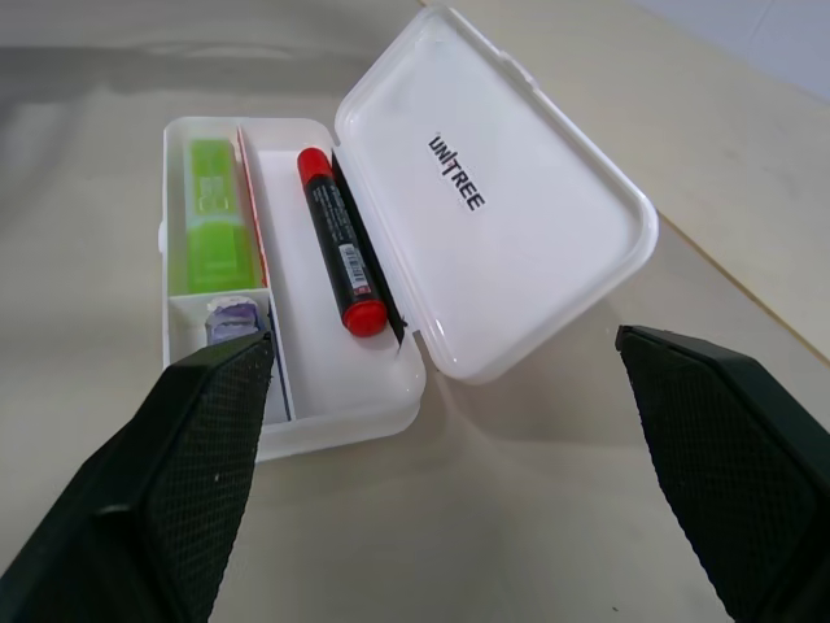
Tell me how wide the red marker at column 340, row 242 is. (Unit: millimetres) 15 millimeters.
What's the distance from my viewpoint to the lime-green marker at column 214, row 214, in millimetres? 213 millimeters.
